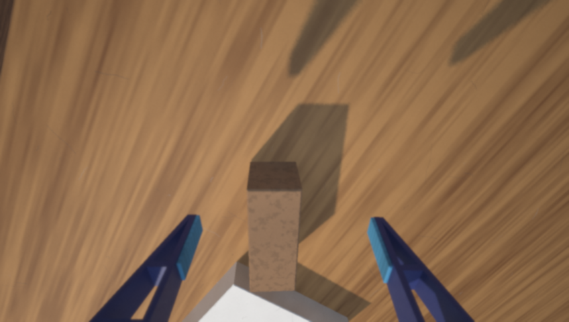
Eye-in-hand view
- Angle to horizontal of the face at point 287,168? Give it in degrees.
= 90
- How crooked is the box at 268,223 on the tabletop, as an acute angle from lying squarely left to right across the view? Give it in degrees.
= 88
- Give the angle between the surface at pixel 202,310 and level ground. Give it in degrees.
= 90
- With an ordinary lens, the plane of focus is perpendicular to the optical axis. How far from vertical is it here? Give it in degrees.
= 65
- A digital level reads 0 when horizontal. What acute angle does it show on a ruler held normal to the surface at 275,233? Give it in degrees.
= 90
